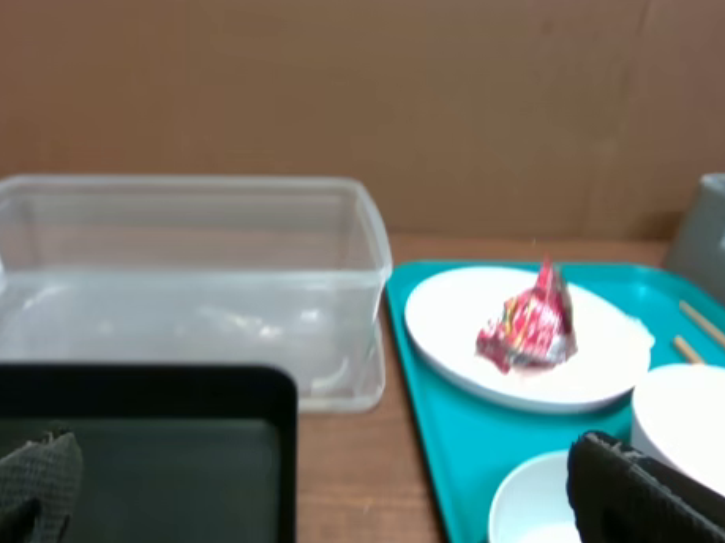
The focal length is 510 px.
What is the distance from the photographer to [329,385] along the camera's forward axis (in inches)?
13.87

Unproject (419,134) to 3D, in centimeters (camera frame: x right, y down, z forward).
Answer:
(6.3, -15.4, 58.3)

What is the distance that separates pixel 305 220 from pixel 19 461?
1.318 ft

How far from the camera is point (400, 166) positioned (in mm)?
599

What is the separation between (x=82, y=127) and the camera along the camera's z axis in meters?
0.56

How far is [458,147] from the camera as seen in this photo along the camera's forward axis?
59.2 centimetres

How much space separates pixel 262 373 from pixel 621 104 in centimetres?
50.1

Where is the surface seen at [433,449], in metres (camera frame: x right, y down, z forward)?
(0.042, 0.107, 0.314)

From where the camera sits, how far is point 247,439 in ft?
1.05

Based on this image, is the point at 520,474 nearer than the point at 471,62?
Yes

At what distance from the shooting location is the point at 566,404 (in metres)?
0.35

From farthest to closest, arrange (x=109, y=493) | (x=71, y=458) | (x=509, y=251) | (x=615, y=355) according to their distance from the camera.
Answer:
(x=509, y=251), (x=615, y=355), (x=109, y=493), (x=71, y=458)

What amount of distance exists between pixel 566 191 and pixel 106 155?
21.37 inches

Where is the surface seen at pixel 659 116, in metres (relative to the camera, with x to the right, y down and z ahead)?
(0.330, -0.174, 0.592)

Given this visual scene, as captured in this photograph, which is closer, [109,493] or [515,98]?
[109,493]

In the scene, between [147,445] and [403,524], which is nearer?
[403,524]

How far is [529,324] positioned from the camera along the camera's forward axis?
384 mm

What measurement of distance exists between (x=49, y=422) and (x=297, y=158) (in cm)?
37.6

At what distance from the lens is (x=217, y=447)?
31.0 centimetres

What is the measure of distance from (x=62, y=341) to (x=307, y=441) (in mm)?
168

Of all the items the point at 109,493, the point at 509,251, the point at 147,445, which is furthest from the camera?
the point at 509,251

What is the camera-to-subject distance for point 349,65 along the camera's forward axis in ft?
1.78

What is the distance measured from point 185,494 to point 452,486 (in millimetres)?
152
